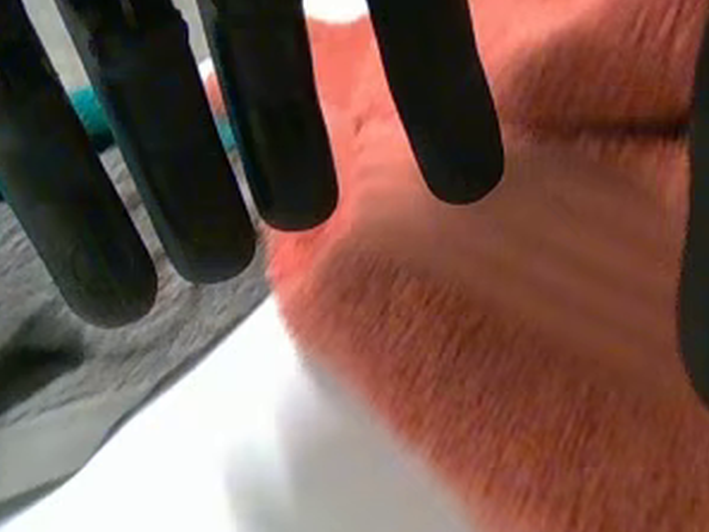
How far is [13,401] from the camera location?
0.245m

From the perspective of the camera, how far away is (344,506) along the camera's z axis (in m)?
0.173

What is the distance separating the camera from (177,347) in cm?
25.0

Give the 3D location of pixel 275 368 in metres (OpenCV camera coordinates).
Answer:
(-0.019, 0.025, 0.231)

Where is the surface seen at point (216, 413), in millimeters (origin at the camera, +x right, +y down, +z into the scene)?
(-34, 36, 228)

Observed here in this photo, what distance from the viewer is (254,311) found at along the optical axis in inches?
10.31

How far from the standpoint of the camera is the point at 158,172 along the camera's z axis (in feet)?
0.433

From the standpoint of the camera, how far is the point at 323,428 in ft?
0.651

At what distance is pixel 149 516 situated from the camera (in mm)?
205

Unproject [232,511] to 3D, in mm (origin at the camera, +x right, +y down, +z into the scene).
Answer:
(-25, 51, 191)

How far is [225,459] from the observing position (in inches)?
8.24

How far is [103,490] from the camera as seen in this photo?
0.226 meters
